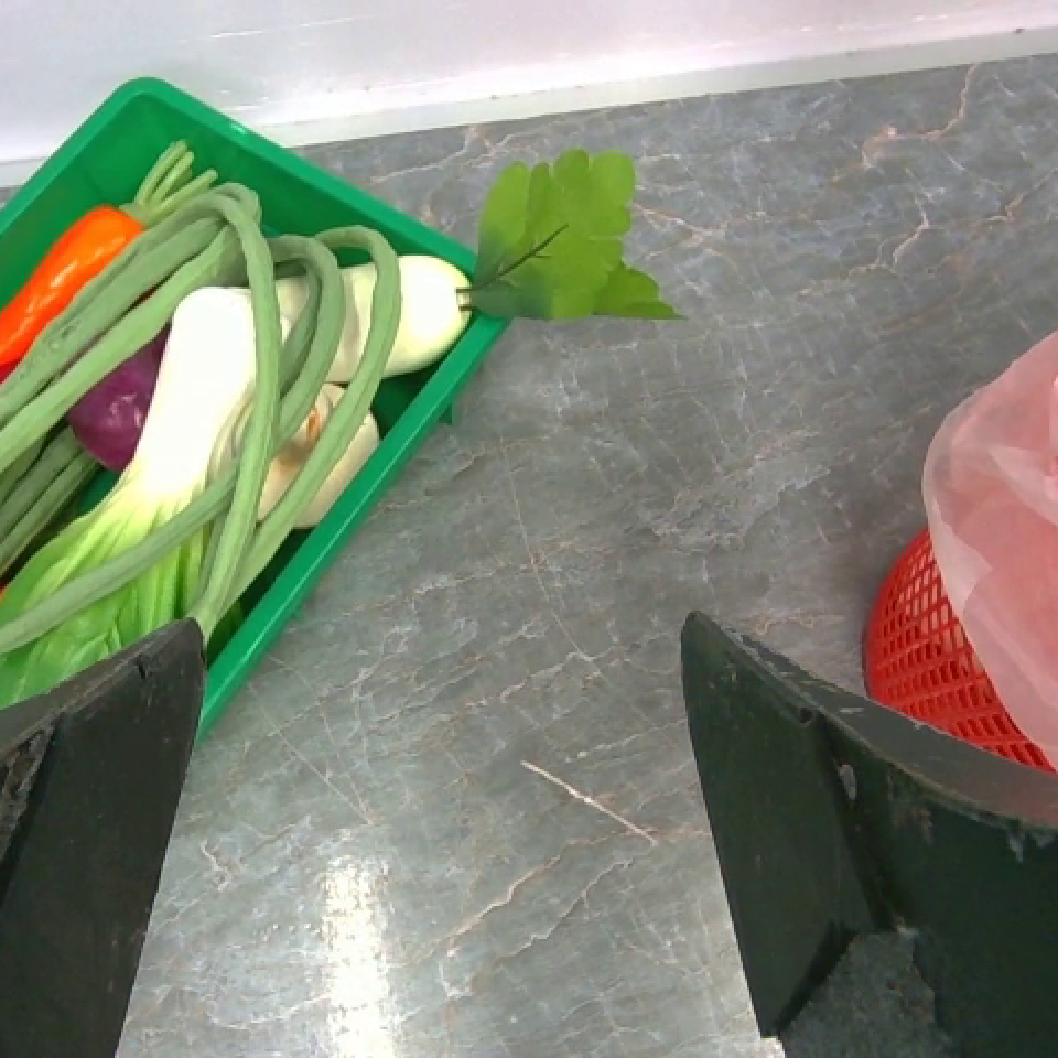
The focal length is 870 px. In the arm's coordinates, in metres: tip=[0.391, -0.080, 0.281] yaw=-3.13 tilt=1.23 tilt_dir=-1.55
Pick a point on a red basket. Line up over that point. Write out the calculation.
Red basket: at (926, 673)
Where the gripper would land: (472, 778)
Gap right in the image ≈ 0.176 m
Gap up in the image ≈ 0.029 m
Image right, in the arm's axes = (cos(yaw), sin(yaw)) = (cos(-3.13), sin(-3.13)) = (-1.000, -0.012)
Image up, in the arm's axes = (-sin(yaw), cos(yaw)) = (0.012, -1.000)
Move = gap right × image right + gap up × image up = 0.176 × (-1.000, -0.012) + 0.029 × (0.012, -1.000) = (-0.176, -0.031) m
Target = tip + move = (0.391, -0.080) + (-0.176, -0.031) = (0.215, -0.111) m
Length of the move = √((-0.176)² + (-0.031)²) = 0.179 m
Lined up already (within 0.02 m)? 0.179 ≥ 0.02, so no
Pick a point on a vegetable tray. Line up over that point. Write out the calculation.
Vegetable tray: at (102, 159)
Where the gripper would land: (472, 778)
Gap right in the image ≈ -0.186 m
Gap up in the image ≈ 0.308 m
Image right, in the arm's axes = (cos(yaw), sin(yaw)) = (cos(-3.13), sin(-3.13)) = (-1.000, -0.012)
Image up, in the arm's axes = (-sin(yaw), cos(yaw)) = (0.012, -1.000)
Move = gap right × image right + gap up × image up = -0.186 × (-1.000, -0.012) + 0.308 × (0.012, -1.000) = (0.190, -0.306) m
Target = tip + move = (0.391, -0.080) + (0.190, -0.306) = (0.581, -0.386) m
Length of the move = √(0.190² + (-0.306)²) = 0.360 m
Lined up already (within 0.02 m)? 0.360 ≥ 0.02, so no
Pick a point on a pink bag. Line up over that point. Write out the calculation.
Pink bag: at (1034, 472)
Where the gripper would land: (472, 778)
Gap right in the image ≈ 0.147 m
Gap up in the image ≈ 0.053 m
Image right, in the arm's axes = (cos(yaw), sin(yaw)) = (cos(-3.13), sin(-3.13)) = (-1.000, -0.012)
Image up, in the arm's axes = (-sin(yaw), cos(yaw)) = (0.012, -1.000)
Move = gap right × image right + gap up × image up = 0.147 × (-1.000, -0.012) + 0.053 × (0.012, -1.000) = (-0.146, -0.055) m
Target = tip + move = (0.391, -0.080) + (-0.146, -0.055) = (0.245, -0.135) m
Length of the move = √((-0.146)² + (-0.055)²) = 0.156 m
Lined up already (within 0.02 m)? 0.156 ≥ 0.02, so no
